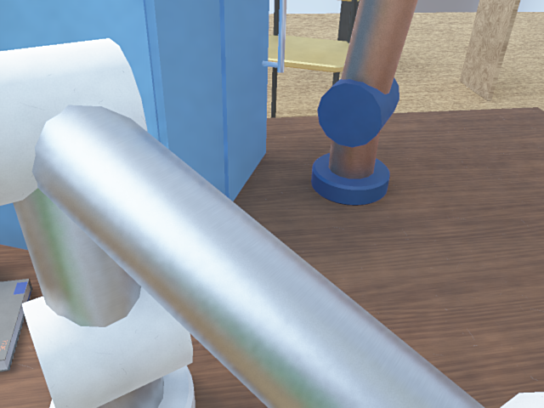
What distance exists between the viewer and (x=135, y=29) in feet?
1.455

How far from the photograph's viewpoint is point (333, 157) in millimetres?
763

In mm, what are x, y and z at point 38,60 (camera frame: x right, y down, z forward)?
(-142, -87, 296)

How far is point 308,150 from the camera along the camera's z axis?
0.915m

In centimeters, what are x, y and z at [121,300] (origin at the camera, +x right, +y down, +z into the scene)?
(-10.9, 7.0, 35.1)

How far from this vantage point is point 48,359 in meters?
0.328

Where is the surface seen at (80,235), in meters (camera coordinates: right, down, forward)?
(-0.128, 0.021, 0.323)

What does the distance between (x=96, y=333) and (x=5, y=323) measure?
0.791 ft

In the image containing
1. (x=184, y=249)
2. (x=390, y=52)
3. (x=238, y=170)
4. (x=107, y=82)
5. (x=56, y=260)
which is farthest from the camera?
(x=238, y=170)

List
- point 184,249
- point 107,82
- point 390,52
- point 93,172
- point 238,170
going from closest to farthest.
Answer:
point 184,249 < point 93,172 < point 107,82 < point 390,52 < point 238,170

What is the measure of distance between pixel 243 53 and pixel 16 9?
0.981 ft

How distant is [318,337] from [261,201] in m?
0.536

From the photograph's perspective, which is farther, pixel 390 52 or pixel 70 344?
pixel 390 52

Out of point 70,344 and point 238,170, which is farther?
point 238,170

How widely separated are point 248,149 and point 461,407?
1.981 feet

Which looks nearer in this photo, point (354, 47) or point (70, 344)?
point (70, 344)

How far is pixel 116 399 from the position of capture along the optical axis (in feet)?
1.249

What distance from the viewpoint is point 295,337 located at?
0.233 meters

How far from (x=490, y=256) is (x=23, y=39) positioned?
62.2 centimetres

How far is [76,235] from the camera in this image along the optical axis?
0.323 m

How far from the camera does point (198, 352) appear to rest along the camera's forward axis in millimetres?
516

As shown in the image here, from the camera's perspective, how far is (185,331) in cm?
37.3

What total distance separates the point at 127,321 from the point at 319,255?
34.8cm
